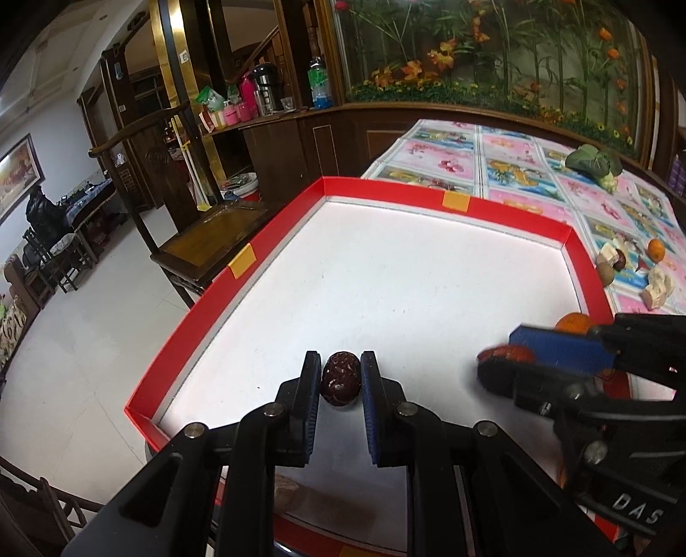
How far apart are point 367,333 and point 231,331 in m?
0.087

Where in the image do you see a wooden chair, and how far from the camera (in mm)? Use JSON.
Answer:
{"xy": [206, 232], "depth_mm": 858}

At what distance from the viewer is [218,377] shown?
0.456 feet

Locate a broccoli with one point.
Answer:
[594,163]

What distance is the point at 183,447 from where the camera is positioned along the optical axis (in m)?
0.056

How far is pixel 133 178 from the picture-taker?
2.415m

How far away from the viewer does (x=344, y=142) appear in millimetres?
1314

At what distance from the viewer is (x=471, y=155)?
0.378m

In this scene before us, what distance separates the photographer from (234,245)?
75.7 centimetres

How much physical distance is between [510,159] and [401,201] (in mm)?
323

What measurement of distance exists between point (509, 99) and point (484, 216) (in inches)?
49.97

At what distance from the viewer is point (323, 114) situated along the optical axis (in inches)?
46.46

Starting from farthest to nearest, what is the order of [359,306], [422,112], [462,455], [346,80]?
1. [346,80]
2. [422,112]
3. [359,306]
4. [462,455]

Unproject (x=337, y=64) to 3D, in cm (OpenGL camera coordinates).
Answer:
(-1.5, 118.1, -100.6)

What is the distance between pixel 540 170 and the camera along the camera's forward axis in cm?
33.2

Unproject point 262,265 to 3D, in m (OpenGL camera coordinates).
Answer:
(-0.059, 0.019, -0.192)

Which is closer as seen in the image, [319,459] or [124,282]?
[319,459]

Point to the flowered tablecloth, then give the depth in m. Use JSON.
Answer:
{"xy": [515, 172], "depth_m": 0.324}

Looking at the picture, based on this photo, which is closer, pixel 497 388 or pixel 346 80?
pixel 497 388

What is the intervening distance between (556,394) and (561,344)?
38 millimetres
